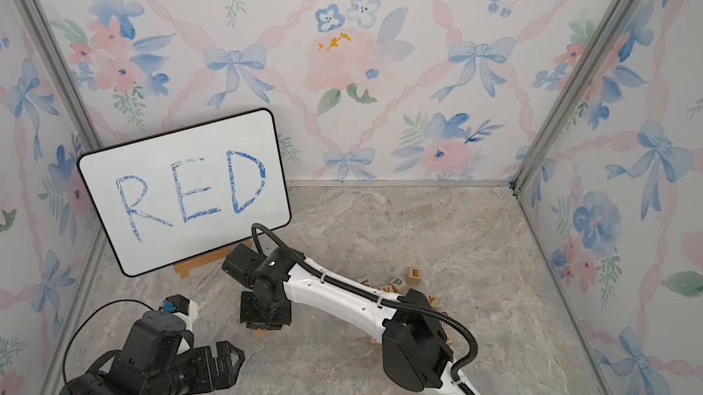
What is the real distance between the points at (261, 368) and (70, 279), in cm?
54.4
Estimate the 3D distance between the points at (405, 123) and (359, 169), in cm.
19.3
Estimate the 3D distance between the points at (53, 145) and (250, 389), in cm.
72.3
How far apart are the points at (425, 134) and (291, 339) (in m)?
0.65
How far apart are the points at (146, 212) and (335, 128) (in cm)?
52.9
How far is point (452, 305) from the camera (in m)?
0.99
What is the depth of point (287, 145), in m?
1.17
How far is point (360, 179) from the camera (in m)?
1.27
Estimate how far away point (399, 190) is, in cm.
123.3
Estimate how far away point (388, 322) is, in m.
0.59
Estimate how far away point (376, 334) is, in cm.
60.3
